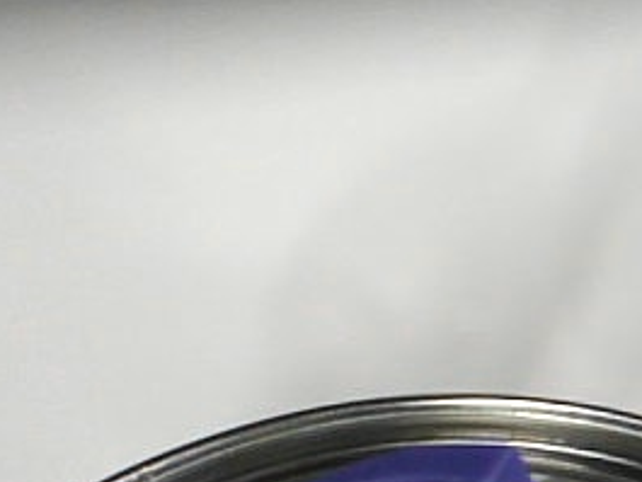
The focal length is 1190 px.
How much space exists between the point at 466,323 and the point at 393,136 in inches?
4.06

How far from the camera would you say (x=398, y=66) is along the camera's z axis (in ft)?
1.42

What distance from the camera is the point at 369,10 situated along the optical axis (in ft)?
1.36

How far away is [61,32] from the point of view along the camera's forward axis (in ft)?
1.20

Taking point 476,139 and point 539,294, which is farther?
point 539,294

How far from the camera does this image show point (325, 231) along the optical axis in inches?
17.61

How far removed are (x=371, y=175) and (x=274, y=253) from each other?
1.81 inches

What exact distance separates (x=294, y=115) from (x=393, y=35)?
4.6cm

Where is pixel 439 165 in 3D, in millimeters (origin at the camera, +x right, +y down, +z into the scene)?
(46, -29, 462)

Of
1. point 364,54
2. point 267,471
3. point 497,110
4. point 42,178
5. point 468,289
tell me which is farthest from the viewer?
point 468,289

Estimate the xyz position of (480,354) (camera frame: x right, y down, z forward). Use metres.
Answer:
(0.070, 0.050, 0.521)

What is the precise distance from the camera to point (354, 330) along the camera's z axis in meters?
0.48

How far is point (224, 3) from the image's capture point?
38.8 cm

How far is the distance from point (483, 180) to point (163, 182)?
0.14 m

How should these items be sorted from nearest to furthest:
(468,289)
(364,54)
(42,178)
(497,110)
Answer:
(42,178) → (364,54) → (497,110) → (468,289)

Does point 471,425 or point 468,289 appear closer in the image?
point 471,425

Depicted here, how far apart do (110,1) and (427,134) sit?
132 millimetres

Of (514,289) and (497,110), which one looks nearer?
(497,110)

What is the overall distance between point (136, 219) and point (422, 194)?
0.12m

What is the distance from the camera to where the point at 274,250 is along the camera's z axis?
44.0cm

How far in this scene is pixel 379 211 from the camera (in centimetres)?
45.7

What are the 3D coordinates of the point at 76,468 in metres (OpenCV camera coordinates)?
(-0.086, 0.081, 0.437)

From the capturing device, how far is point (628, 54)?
48.7cm
